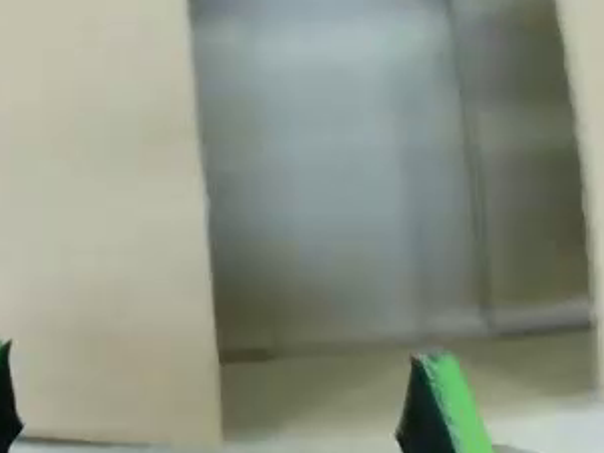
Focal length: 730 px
Q: Where along the depth axis is the box located at (33, 97), counting from the camera in inches? Answer in JSON.
A: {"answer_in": 8.0}
Q: Where along the depth axis is point (137, 247), counting from the camera in inches? Answer in JSON.
A: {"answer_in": 8.0}
Q: Where along the depth axis is point (263, 71), counting from the camera in inches? Answer in JSON.
A: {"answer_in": 13.0}
Q: Where along the depth axis is point (257, 169), counting from the camera in inches? Answer in JSON.
A: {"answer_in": 13.0}
Q: Where along the depth axis is point (558, 167), counting from the camera in inches? Answer in JSON.
A: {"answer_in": 12.8}
Q: Where along the depth axis is point (135, 267), counting from the camera in inches? Answer in JSON.
A: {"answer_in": 8.0}
Q: Find the distance between point (498, 313) and the camera. (in inches) Answer in JSON.
A: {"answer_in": 12.9}
Q: How far away from the viewer does point (41, 229) sit in inches? Answer in JSON.
A: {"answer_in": 8.0}
